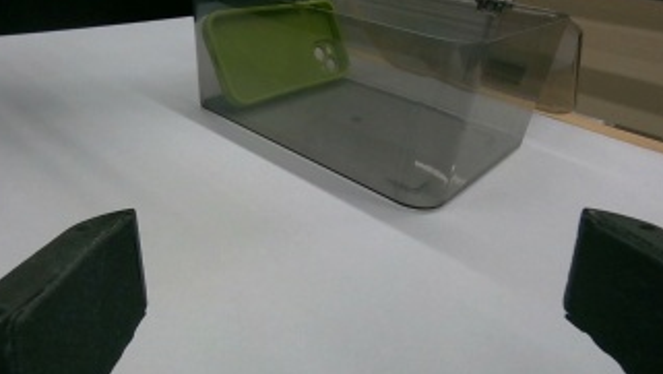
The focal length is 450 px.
The estimated depth of the surface at x=389, y=319 from the camera is 19.2 centimetres.
The z-distance from the camera to the green phone case near x=277, y=48 is 28.8 centimetres.
The depth of the surface at x=226, y=193 is 26.4 centimetres.
For the surface at x=302, y=329 versus the surface at x=519, y=180, the deeper object is the surface at x=519, y=180.
The distance separating the green phone case near x=277, y=48 and the surface at x=302, y=329 is roughly 18.2 centimetres.
The distance from the camera to the surface at x=46, y=73 is 40.8 centimetres.
The surface at x=519, y=180 lies at a distance from the surface at x=228, y=172 of about 19.7 centimetres.
The camera is separated from the surface at x=93, y=275 by 7.2 centimetres.
